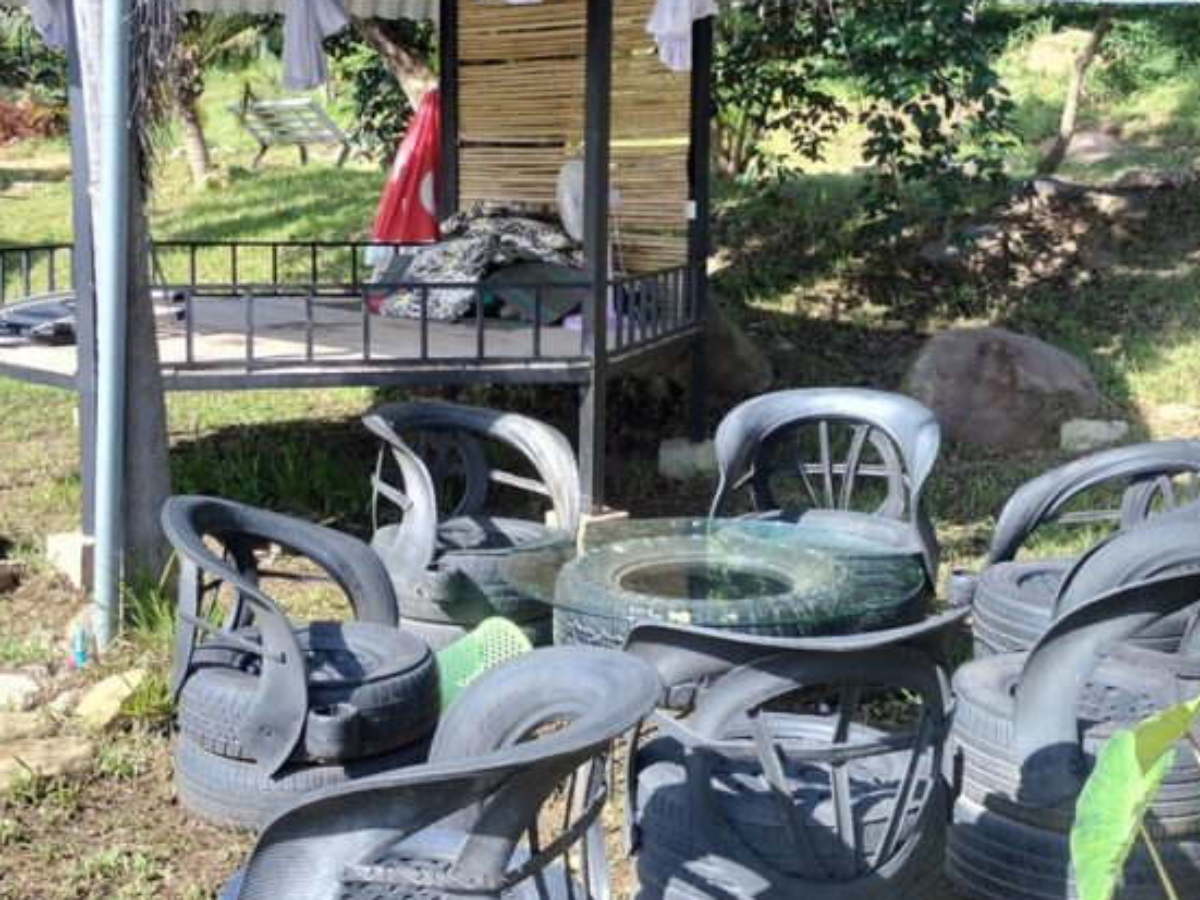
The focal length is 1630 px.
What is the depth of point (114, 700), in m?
5.88
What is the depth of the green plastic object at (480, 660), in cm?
524.2
